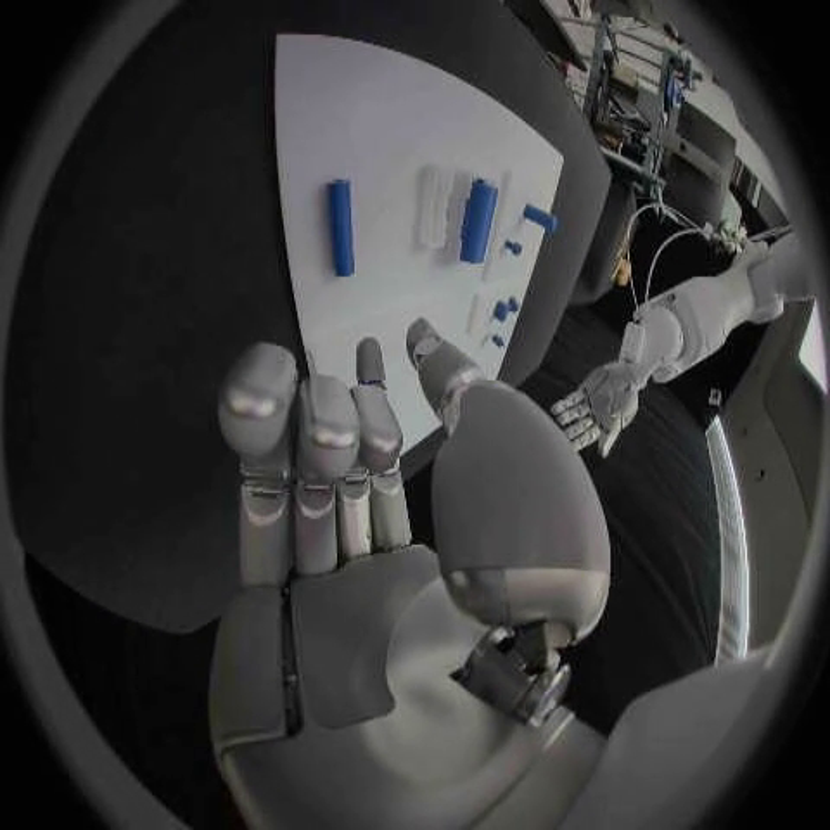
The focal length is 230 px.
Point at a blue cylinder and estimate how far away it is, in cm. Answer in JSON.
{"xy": [338, 191], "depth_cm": 10.9}
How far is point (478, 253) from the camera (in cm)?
19.1
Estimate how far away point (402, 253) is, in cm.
18.0
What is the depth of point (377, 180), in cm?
13.1
